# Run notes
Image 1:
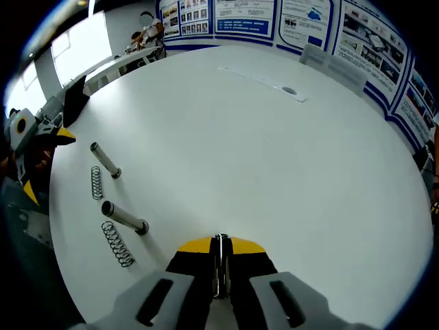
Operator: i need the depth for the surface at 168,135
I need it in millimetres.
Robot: 197
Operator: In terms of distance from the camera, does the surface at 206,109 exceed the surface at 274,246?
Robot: Yes
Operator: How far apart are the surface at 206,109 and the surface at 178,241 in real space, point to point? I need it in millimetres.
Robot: 204
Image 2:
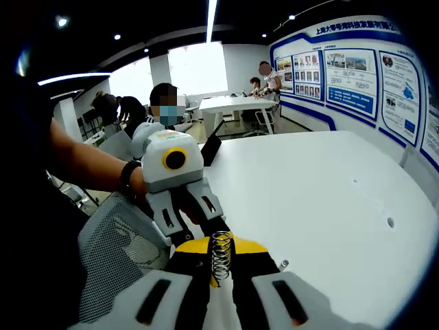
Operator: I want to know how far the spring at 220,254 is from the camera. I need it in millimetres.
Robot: 106
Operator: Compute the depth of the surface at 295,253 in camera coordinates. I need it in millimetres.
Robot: 222
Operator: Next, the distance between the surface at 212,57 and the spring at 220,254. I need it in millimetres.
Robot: 4686
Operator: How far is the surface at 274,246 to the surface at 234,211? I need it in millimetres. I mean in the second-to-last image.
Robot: 53
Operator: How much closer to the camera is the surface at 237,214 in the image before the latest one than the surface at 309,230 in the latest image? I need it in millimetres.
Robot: 124
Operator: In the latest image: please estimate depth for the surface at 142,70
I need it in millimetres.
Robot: 3363
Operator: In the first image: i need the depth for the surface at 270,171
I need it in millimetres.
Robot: 162
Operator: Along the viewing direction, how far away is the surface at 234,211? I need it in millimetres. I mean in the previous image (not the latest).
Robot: 136
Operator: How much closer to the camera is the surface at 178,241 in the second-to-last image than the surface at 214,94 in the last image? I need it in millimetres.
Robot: 3847
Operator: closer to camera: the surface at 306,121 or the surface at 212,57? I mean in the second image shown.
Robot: surface at 306,121
